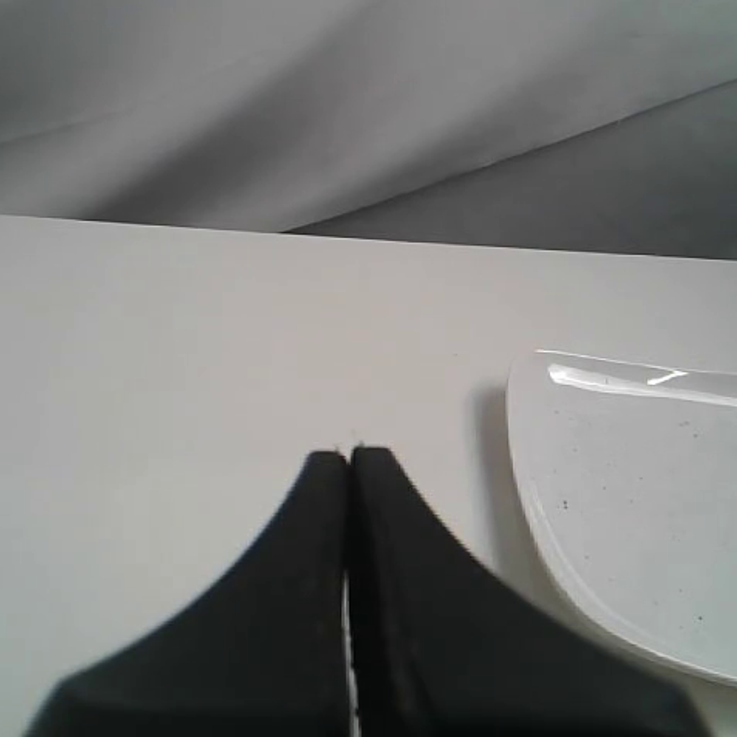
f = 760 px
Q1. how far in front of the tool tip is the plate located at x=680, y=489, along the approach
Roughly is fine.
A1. 0.26 metres

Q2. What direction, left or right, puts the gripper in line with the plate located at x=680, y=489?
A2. Right

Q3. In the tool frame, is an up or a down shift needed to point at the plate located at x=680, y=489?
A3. Down

